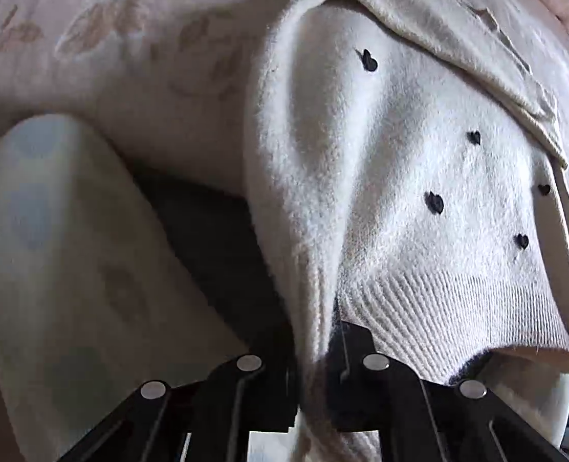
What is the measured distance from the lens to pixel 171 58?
203mm

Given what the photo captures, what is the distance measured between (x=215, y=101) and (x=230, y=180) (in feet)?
0.197

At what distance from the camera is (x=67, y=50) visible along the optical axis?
172mm

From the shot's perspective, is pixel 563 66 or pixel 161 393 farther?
pixel 563 66

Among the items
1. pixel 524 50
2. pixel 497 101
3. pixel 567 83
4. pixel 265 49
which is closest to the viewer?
pixel 265 49

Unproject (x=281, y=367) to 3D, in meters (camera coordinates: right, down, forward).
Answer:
(-0.001, 0.036, 0.078)

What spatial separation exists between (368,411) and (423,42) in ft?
0.993

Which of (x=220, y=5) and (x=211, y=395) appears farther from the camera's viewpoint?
(x=220, y=5)

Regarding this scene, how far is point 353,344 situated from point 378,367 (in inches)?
0.57

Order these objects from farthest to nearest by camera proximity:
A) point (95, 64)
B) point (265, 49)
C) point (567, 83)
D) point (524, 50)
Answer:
point (567, 83)
point (524, 50)
point (95, 64)
point (265, 49)

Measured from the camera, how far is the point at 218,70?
8.49 inches

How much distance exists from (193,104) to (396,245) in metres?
0.168

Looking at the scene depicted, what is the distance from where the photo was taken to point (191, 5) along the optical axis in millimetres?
211

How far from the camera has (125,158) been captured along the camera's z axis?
0.738 ft

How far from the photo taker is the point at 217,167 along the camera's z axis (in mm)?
224

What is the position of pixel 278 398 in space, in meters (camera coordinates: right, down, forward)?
(-0.002, 0.042, 0.072)

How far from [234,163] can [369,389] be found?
0.600 feet

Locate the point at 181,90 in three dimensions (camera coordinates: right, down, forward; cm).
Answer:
(-7.7, -10.2, 20.6)

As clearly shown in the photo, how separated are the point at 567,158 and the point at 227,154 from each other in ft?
2.232

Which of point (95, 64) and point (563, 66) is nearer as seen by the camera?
point (95, 64)

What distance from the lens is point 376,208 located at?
16.6 centimetres

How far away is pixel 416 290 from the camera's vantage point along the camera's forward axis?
165 mm

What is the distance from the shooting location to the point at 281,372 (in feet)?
0.251
